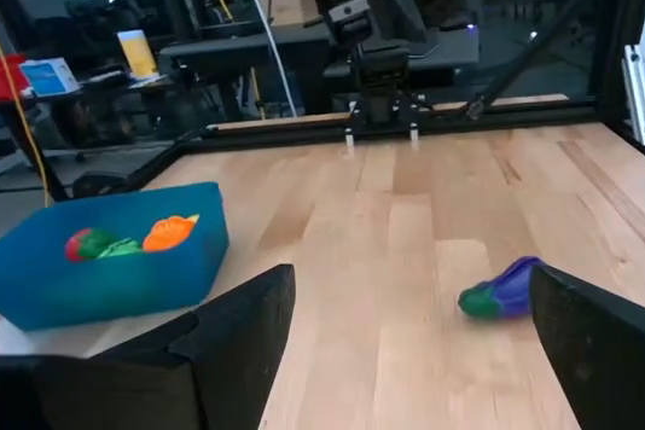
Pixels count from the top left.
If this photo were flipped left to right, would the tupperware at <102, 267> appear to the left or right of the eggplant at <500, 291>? right
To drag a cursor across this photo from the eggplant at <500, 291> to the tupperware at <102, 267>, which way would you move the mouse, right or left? left
